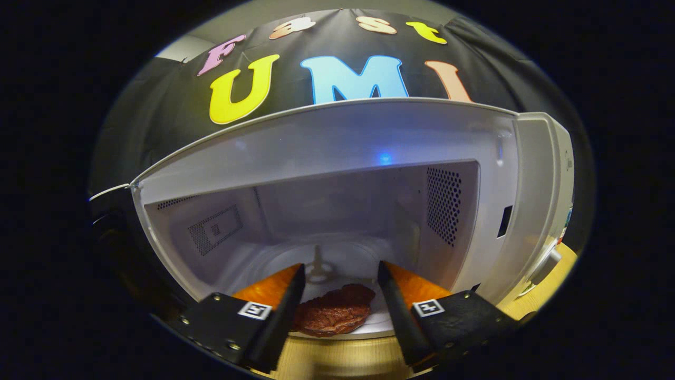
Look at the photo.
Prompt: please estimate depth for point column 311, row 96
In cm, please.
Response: 42.7

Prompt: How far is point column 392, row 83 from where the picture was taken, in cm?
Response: 40.8

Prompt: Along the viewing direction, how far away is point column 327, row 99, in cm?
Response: 42.9

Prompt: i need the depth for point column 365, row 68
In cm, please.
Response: 39.6

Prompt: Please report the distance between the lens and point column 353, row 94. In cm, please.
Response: 42.4

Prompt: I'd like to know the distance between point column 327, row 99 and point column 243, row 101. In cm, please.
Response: 29.2

